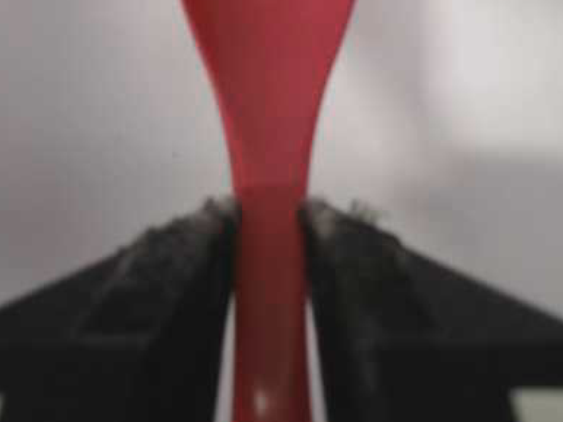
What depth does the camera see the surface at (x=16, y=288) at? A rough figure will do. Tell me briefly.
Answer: About 20 cm from the camera.
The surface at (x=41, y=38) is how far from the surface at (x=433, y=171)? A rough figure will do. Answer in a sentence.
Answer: That's roughly 9 cm.
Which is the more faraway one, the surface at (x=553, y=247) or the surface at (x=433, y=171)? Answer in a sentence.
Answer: The surface at (x=433, y=171) lies farther out.
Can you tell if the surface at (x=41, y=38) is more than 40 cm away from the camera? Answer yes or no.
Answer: No.
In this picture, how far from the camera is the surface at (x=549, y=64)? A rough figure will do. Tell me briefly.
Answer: Roughly 18 cm.
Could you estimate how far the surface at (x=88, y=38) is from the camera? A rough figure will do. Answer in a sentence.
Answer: That's 21 cm.
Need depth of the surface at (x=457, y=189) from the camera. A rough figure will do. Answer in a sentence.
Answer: The camera is 20 cm from the surface at (x=457, y=189).
